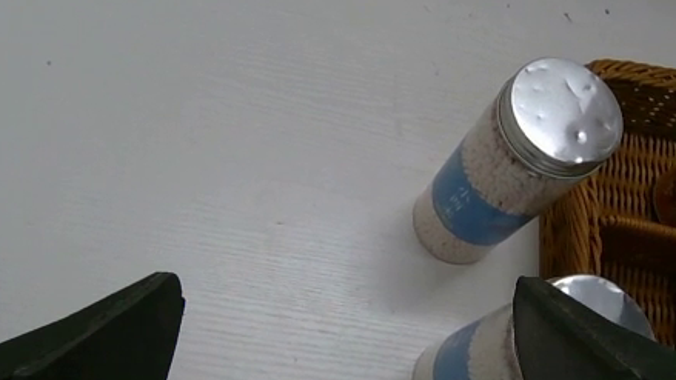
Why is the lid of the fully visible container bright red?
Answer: The lid is silver, not red.
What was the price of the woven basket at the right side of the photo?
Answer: The price of the basket cannot be determined from the photo.
How far is the shakers @ <493, 357> from where the fingertips are, in millimetres?
Answer: 127
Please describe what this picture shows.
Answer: Two cylindrical containers with silver lids and blue labels stand on a pale surface beside a brown woven basket, with dark gripper fingers visible at the lower edges.
